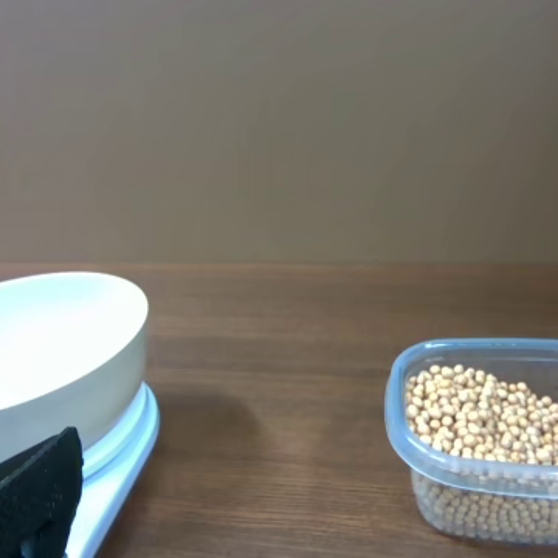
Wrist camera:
Query: If we cropped this photo down to only its left half, would the part of the round white bowl seen at (11, 365) still be in it?
(A) no
(B) yes
Result: B
Query: If this image were projected onto a see-through screen, is the round white bowl seen at (11, 365) on the right or left for viewers behind the screen?
(A) right
(B) left
Result: A
